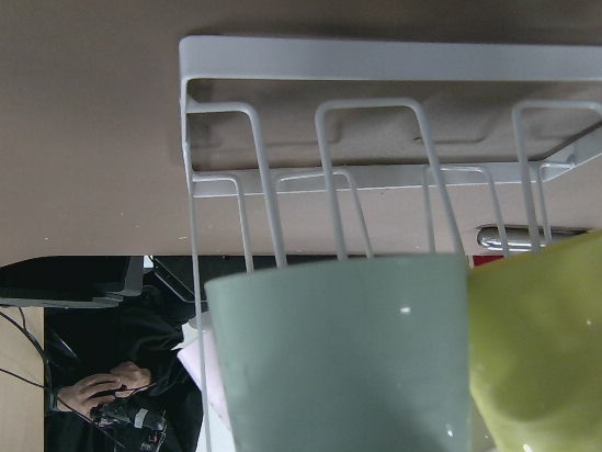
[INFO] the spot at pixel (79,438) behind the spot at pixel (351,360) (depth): 117.0 cm
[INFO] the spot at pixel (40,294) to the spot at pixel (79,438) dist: 97.4 cm
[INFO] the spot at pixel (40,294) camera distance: 48.9 cm
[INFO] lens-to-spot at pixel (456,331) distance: 12.8 cm
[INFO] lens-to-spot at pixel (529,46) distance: 18.7 cm
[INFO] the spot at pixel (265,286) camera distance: 12.0 cm
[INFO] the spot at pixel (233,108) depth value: 20.2 cm
